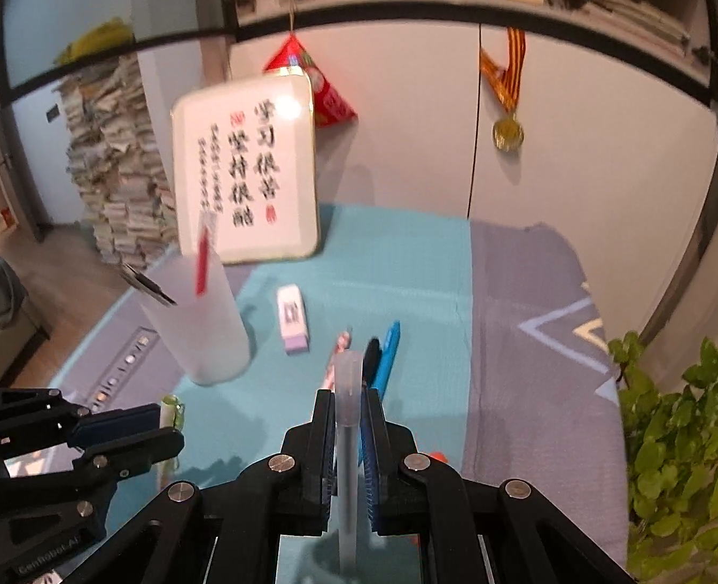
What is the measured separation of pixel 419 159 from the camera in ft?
1.983

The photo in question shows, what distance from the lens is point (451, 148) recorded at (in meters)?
0.570

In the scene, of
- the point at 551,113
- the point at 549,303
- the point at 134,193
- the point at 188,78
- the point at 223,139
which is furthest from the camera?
the point at 134,193

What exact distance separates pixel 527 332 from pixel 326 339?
0.643 feet

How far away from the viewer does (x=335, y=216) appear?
47.8 centimetres

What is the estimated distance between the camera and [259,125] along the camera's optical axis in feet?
1.156

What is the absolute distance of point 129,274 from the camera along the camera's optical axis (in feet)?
0.673

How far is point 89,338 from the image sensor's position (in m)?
0.307

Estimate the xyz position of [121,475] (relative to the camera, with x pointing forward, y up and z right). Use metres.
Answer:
(0.100, -0.079, -0.104)

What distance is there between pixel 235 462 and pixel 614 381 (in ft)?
1.125

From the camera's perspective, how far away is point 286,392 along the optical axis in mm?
258

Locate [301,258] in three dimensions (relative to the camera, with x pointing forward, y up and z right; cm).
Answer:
(39.9, 4.1, -7.1)

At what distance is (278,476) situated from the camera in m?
0.069

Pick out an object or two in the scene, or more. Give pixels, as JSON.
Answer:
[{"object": "clear pen", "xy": [349, 429]}, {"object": "green plant", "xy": [695, 429]}]

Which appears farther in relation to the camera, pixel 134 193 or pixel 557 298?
pixel 134 193

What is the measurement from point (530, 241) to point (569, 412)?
269mm

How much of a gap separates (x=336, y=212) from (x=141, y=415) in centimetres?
40.8

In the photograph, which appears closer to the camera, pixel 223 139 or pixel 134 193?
pixel 223 139
